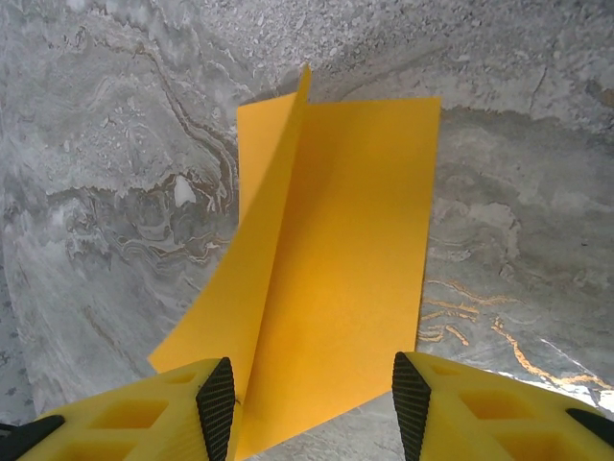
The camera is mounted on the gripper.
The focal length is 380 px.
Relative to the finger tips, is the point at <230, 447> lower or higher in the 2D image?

In the 2D image, the point at <230, 447> appears lower than the finger tips.

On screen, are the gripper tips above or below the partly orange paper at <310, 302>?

In the photo, the gripper tips are below the partly orange paper at <310, 302>.

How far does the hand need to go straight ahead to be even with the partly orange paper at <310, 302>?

Estimated 6.3 centimeters.

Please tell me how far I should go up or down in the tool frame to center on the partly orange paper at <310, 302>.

Move 2.4 centimeters down.

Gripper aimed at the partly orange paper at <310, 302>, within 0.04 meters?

yes

